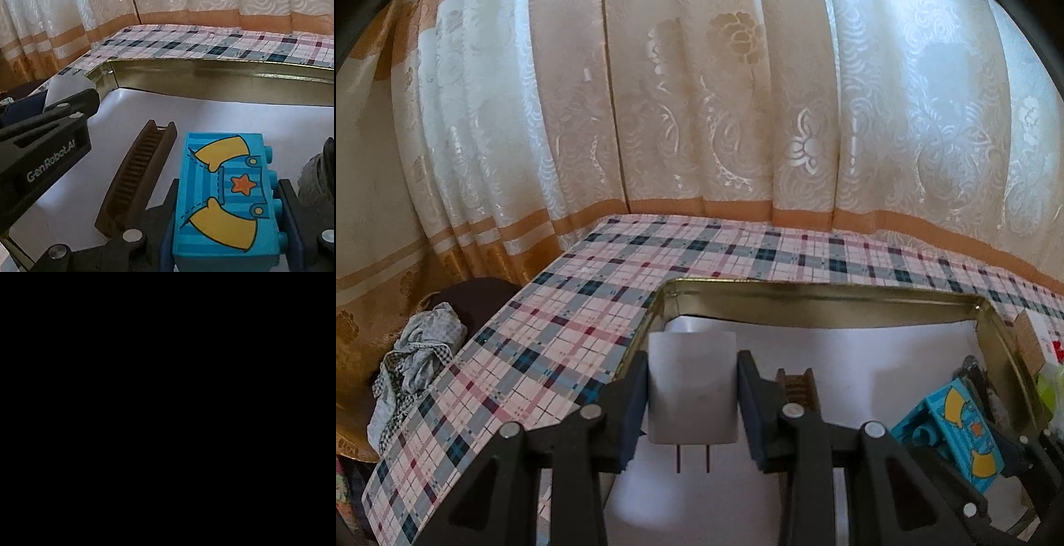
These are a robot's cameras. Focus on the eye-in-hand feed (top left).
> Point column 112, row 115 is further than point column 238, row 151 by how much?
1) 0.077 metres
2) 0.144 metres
2)
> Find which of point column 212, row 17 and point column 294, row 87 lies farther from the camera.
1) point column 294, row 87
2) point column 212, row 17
2)
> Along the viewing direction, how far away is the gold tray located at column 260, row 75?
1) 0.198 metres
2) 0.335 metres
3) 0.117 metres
1)
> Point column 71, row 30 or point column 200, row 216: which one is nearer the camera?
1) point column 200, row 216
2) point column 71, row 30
1)
